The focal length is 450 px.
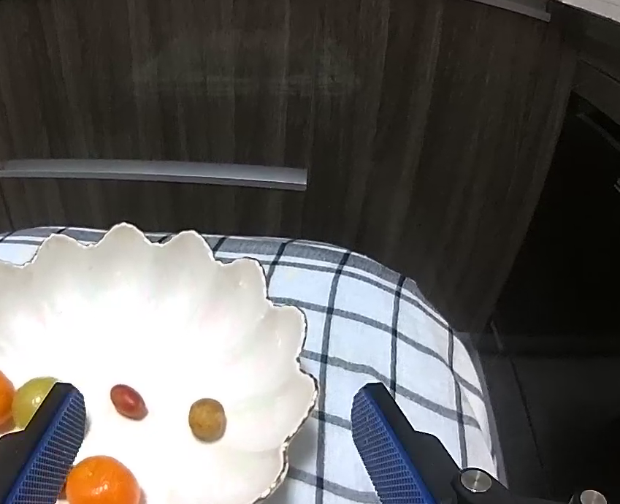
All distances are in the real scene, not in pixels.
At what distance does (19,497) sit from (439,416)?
0.31 m

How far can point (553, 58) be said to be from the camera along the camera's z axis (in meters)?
0.59

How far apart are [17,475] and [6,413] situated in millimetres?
247

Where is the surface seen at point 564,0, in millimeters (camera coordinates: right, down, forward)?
(397, -363, 512)

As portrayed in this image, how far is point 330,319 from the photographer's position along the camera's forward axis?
391mm

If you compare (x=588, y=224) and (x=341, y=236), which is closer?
(x=588, y=224)

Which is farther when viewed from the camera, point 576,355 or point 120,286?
point 576,355

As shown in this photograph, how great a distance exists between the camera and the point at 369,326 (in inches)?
15.11

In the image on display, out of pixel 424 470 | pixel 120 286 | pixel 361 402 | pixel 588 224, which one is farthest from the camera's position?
pixel 588 224

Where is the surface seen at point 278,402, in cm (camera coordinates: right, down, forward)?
(-1.8, 9.6, 27.5)

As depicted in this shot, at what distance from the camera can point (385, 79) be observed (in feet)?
2.06

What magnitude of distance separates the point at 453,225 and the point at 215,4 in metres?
0.53

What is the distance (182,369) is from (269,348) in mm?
75

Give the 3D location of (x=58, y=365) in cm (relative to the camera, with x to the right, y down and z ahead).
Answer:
(-19.9, 9.2, 31.1)

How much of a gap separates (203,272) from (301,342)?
11.2cm

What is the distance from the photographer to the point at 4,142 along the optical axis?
2.184ft

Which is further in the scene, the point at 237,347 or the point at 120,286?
the point at 120,286

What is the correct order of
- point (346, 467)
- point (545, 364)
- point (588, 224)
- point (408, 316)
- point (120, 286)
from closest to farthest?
1. point (346, 467)
2. point (120, 286)
3. point (408, 316)
4. point (588, 224)
5. point (545, 364)

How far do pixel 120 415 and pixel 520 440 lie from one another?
0.66m

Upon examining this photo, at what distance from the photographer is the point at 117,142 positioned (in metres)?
0.68

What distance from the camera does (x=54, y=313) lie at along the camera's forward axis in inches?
13.11

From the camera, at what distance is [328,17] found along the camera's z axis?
1.879 ft

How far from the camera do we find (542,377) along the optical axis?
0.66 meters
